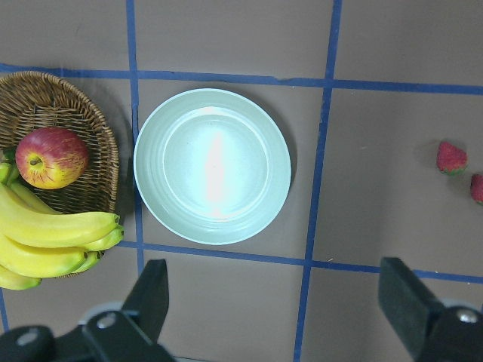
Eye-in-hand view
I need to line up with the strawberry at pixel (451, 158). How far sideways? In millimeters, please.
Right by 213 mm
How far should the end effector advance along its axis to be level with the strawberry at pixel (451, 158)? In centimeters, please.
Approximately 25.1 cm
